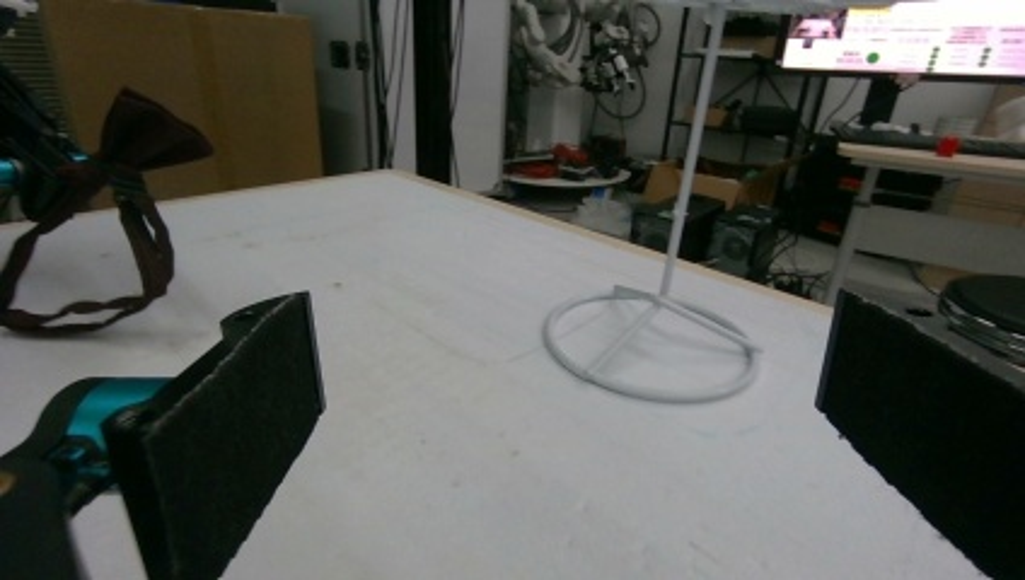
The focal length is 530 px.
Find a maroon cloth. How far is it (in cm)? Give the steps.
Pixel: (151, 141)
Endpoints: (58, 201), (173, 268)
Size in pixels = sqrt((173 - 58)^2 + (268 - 201)^2) = 133 px
Physical size: about 7.5 cm
Distance = focal length * physical size / size in pixels = 530 * 7.5 / 133 = 29.9 cm
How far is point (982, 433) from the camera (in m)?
0.07
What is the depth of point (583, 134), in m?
3.55
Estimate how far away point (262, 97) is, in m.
1.88
